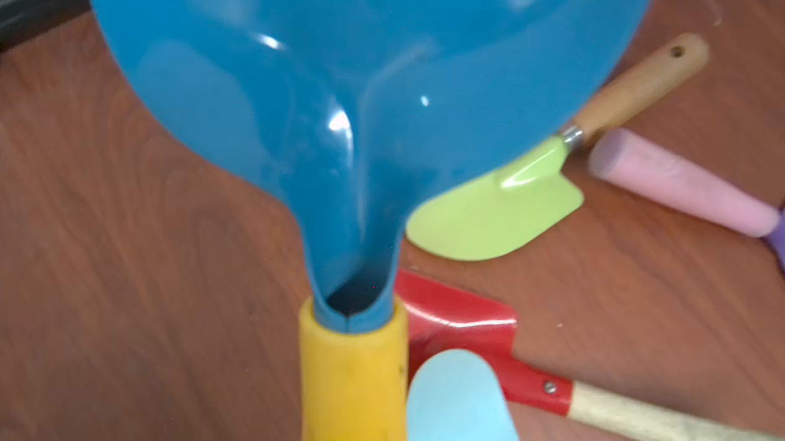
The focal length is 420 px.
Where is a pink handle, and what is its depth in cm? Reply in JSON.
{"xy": [630, 162], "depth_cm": 21.2}
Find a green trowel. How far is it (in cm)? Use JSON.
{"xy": [498, 211], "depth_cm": 24.0}
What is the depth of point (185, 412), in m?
0.212
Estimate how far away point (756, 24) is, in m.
0.280
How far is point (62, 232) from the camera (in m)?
0.239
